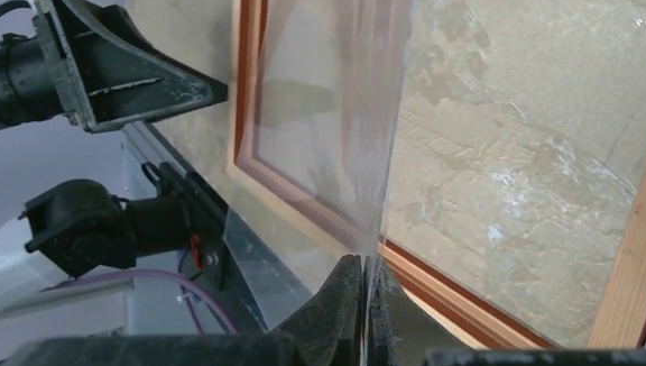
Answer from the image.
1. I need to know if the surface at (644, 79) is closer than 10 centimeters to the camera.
No
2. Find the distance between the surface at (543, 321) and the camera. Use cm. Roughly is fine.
About 21 centimeters
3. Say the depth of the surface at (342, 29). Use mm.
About 300 millimeters
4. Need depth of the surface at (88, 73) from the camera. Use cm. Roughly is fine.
About 35 centimeters
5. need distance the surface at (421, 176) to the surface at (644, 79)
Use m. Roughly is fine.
About 0.12 meters
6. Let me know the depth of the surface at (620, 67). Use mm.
About 166 millimeters
